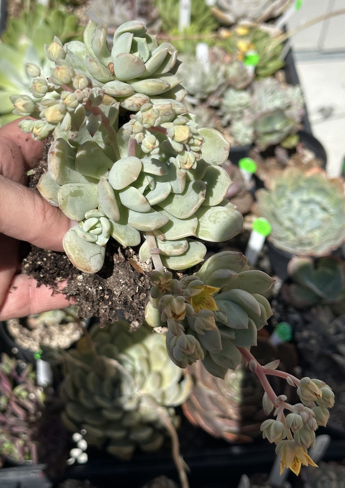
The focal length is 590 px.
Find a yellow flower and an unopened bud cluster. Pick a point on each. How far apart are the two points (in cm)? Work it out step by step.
Yellow flower: pixel (293, 456), depth ~ 26.2 cm
Unopened bud cluster: pixel (61, 95), depth ~ 25.4 cm
Offset across the image ~ 18.9 cm
Depth offset = 26.2 - 25.4 = 0.8 cm
Straight-line distance = sqrt(offset across the image**2 + depth offset**2) = sqrt(18.9**2 + 0.8**2) = 18.9 cm
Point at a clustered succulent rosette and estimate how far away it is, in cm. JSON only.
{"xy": [128, 153], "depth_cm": 29.5}
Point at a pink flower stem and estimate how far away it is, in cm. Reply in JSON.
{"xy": [106, 127], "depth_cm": 29.1}
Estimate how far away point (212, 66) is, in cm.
71.5
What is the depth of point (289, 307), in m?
0.63
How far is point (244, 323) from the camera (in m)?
0.28
